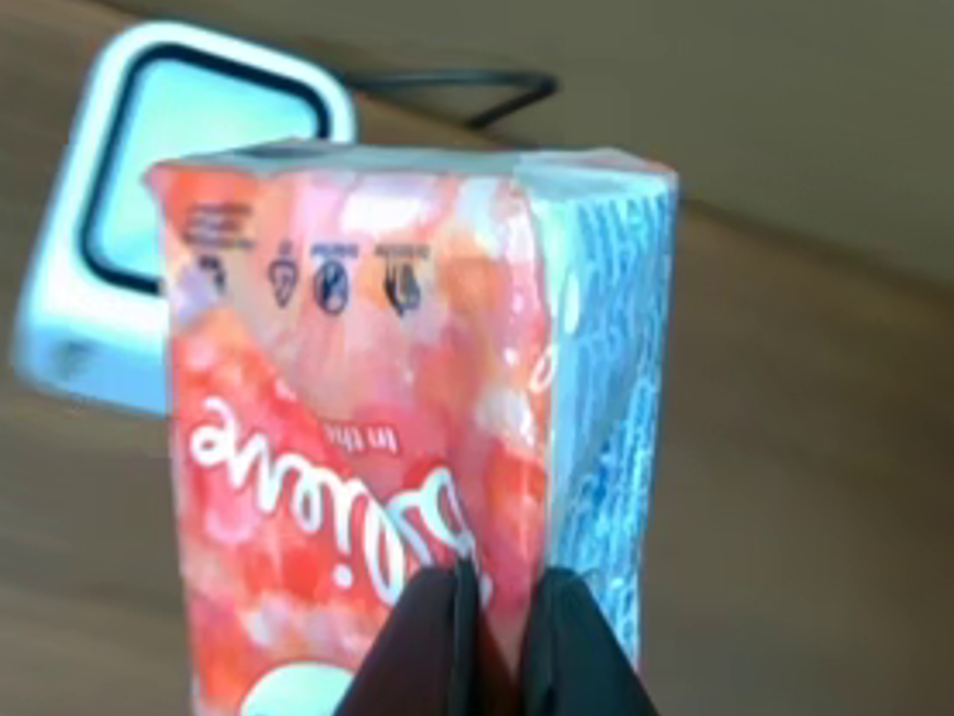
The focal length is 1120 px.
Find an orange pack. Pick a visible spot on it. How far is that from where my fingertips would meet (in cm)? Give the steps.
Where the fingertips would meet: at (497, 619), depth ≈ 9.5 cm
Orange pack: at (415, 287), depth ≈ 9.0 cm
Ahead = object depth - fingertip depth = 9.0 - 9.5 = -0.5 cm
Right of the fingertips ≈ -0.7 cm
Down from the fingertips ≈ -2.9 cm
Straight-line distance = √(ahead² + right² + down²) = √((-0.5)² + (-0.7)² + (-2.9)²) = 3.0 cm
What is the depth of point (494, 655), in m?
0.087
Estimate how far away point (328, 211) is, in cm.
9.3
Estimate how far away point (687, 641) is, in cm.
45.5
